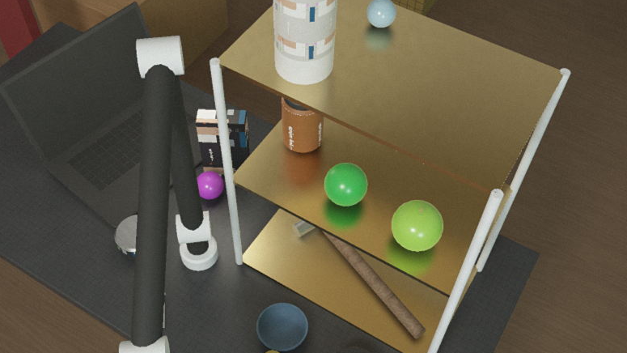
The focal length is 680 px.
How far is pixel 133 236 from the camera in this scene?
4.231 feet

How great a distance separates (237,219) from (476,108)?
497mm

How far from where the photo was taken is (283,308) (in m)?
1.227

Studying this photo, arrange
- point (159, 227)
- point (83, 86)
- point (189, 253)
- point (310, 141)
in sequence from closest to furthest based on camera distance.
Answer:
point (159, 227), point (310, 141), point (189, 253), point (83, 86)

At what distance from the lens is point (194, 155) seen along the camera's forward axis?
144.2 centimetres

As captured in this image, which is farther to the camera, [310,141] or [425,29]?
[310,141]

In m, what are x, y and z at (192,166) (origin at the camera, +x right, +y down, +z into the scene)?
(-0.195, -0.016, 1.097)

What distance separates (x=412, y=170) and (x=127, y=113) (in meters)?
0.706

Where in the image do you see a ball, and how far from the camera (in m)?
(345, 184), 1.018 m

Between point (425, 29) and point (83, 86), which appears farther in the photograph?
point (83, 86)

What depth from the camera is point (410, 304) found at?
1.249 metres

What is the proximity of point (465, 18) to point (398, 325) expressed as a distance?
6.301 ft

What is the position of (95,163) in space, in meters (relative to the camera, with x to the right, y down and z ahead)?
(-0.455, -0.026, 1.421)

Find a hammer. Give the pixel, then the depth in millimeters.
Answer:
(371, 280), 1251 millimeters

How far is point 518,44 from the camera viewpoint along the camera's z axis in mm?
2749

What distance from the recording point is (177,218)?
1.209m

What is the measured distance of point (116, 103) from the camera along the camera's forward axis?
1.483 m

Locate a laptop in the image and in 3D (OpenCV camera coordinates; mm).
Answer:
(91, 113), at (-470, -133, 1446)

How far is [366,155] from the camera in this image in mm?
1131

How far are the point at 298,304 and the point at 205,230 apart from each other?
0.722 ft
